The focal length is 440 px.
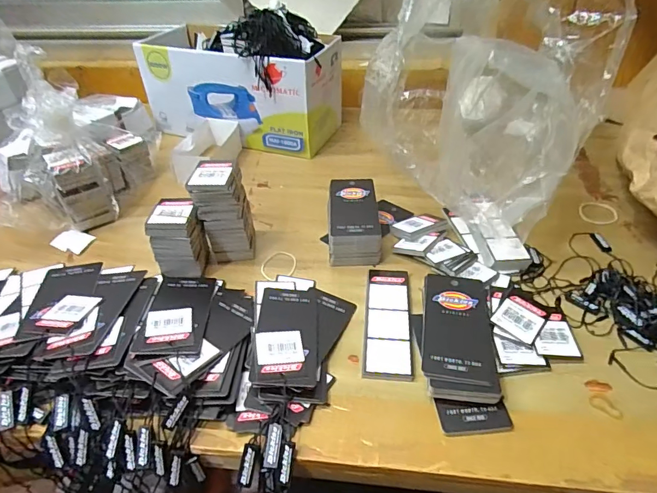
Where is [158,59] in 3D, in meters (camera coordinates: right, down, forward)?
(-0.241, -0.265, 0.619)

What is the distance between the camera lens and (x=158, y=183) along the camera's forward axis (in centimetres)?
58.9

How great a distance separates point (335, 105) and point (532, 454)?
20.92 inches

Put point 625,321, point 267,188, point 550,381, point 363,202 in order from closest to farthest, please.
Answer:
point 550,381, point 625,321, point 363,202, point 267,188

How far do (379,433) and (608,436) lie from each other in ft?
0.509

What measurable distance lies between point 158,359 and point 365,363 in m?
0.156

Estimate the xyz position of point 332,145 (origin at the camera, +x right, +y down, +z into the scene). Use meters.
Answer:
(0.006, -0.150, 0.649)

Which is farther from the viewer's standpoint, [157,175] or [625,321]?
[157,175]

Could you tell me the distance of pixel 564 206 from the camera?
51.4 centimetres

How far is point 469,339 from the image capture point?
339 millimetres

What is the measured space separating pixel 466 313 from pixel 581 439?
115 mm

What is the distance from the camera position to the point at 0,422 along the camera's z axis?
1.017ft

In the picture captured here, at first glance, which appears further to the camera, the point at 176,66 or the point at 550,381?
the point at 176,66

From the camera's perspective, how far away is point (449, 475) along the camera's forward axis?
0.283 metres

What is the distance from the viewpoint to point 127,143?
1.843 feet

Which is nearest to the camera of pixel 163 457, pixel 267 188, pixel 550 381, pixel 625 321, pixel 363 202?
pixel 163 457

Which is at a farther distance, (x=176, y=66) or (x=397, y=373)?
(x=176, y=66)

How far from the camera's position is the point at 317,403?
1.054 ft

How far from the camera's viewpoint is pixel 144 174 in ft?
1.875

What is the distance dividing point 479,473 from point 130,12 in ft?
2.925

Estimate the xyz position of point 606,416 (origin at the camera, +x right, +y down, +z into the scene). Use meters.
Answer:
(0.198, 0.121, 0.310)

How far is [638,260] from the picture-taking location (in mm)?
430

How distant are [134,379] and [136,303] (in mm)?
81
